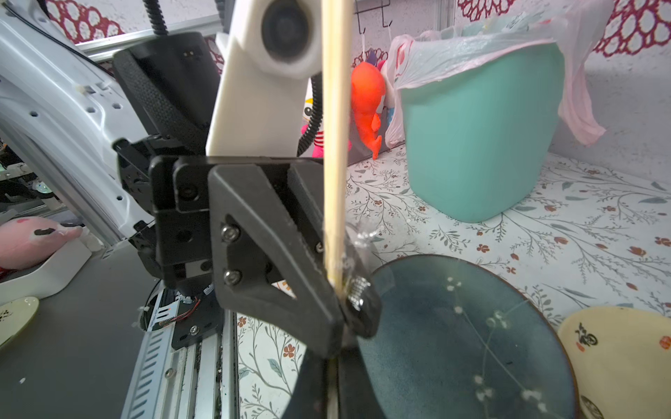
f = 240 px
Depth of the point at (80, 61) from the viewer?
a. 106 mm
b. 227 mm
b
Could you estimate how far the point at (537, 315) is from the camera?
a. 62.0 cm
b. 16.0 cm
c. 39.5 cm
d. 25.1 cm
d
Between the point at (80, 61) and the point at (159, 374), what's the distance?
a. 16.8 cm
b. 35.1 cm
b
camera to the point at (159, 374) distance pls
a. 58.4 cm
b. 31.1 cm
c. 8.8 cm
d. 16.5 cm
b
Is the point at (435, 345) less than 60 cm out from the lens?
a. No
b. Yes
b
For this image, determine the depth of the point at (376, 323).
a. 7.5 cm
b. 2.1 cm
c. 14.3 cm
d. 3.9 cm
a
